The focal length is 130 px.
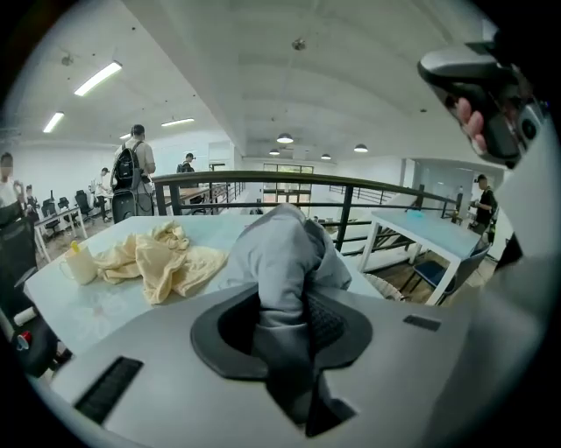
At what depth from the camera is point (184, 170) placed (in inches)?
91.44

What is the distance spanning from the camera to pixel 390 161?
13.061 feet

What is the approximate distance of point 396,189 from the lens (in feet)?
3.571

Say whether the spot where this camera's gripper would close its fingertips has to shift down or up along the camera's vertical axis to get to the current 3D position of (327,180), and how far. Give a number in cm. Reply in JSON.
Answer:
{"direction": "up", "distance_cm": 34.5}

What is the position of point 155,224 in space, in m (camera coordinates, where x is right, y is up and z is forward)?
(-0.656, -0.027, 0.555)

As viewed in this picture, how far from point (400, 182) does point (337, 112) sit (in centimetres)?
339.3

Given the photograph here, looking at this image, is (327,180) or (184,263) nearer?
(184,263)

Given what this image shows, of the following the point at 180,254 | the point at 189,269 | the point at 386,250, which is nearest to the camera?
the point at 189,269

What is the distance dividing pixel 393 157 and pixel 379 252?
4712 mm

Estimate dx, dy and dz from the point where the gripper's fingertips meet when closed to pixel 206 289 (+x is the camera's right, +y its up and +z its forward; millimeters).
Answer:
(-174, -108, 152)

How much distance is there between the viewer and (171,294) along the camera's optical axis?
235 mm

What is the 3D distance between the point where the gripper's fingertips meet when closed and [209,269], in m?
0.277

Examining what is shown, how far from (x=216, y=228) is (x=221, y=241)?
0.129 metres

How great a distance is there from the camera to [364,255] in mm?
1085

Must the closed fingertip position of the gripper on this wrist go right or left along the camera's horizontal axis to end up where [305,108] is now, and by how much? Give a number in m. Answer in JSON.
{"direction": "right", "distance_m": 0.892}

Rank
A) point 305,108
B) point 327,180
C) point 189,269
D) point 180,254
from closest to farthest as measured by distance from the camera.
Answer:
point 189,269 → point 180,254 → point 327,180 → point 305,108

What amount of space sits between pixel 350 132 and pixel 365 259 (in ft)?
20.525

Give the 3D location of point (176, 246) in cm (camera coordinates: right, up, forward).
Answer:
(-32.7, -8.7, 35.8)

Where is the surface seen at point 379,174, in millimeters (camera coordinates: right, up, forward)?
(4203, 1871, 4557)

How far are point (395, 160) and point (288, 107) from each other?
434.1cm

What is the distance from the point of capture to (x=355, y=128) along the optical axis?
14.587ft

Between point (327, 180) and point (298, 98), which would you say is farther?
point (298, 98)

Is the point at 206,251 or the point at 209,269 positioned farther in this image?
the point at 206,251

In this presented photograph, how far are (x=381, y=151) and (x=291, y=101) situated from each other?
153.24 inches

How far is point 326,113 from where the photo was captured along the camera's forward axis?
380.8 centimetres

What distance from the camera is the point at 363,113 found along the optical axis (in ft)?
10.898

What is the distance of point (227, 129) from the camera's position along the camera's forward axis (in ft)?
8.902
